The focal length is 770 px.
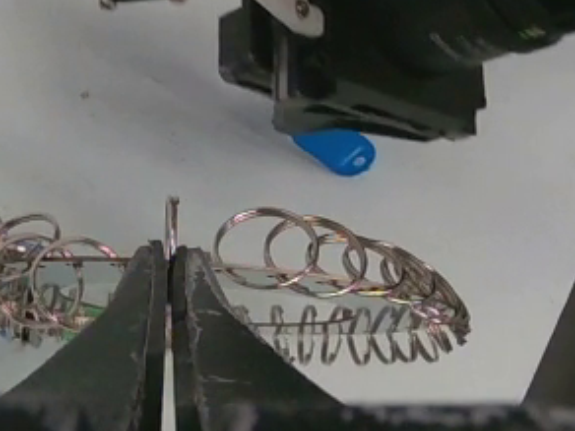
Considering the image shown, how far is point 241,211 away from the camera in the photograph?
365mm

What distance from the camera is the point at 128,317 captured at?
10.5 cm

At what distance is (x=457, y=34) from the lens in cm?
21.8

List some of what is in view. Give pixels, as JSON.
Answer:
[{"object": "ring", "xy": [329, 286]}]

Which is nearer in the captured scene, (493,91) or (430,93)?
(430,93)

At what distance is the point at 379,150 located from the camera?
38.7cm

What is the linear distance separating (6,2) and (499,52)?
0.252 m

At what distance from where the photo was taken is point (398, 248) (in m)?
0.364

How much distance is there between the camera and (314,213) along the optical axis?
14.65 inches

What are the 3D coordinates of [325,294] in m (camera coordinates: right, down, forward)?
(0.016, 0.036, 0.362)

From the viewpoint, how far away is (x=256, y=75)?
0.234m

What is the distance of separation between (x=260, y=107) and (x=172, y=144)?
0.158 feet

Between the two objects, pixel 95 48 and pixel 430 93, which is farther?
pixel 95 48

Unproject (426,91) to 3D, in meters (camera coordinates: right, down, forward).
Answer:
(0.043, -0.040, 0.250)

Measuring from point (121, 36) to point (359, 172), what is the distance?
13.4 cm

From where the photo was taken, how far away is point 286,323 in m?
0.349

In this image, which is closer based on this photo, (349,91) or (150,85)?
(349,91)

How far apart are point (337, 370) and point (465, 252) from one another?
0.086 metres
